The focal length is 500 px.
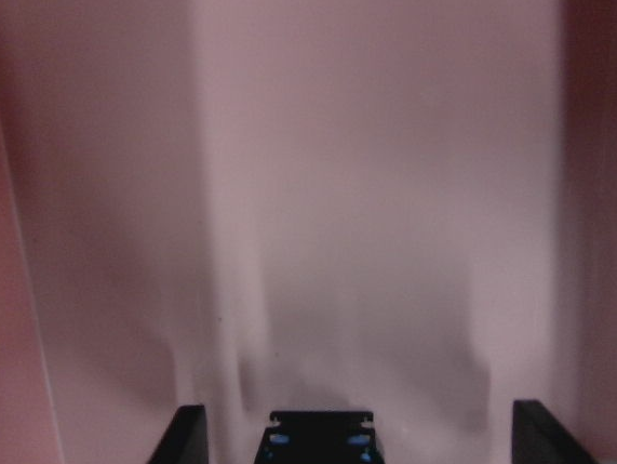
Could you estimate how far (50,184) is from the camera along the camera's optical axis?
0.146 meters

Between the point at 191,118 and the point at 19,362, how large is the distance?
0.089 m

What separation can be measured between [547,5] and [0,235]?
0.162 meters

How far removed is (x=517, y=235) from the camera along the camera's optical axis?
14.1cm

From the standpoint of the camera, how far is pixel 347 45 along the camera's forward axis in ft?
0.441

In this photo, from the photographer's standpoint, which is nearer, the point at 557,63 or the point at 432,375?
the point at 557,63

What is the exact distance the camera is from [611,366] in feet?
0.481

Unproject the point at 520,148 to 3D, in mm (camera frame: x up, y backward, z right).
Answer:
(23, -136, 58)

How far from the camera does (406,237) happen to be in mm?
144

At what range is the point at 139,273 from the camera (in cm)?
15.0

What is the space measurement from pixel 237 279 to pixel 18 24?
0.092 meters

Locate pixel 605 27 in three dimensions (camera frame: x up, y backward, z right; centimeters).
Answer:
(5.3, -12.9, 7.7)

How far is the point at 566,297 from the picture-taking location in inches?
5.65

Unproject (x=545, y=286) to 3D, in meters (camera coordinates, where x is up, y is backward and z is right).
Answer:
(-0.016, -0.143, 0.068)

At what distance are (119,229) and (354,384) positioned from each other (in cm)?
8.4

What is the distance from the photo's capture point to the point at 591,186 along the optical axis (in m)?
0.137

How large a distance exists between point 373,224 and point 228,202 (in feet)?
0.138

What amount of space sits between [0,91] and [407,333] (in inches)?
5.34

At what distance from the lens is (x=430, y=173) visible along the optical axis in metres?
0.139
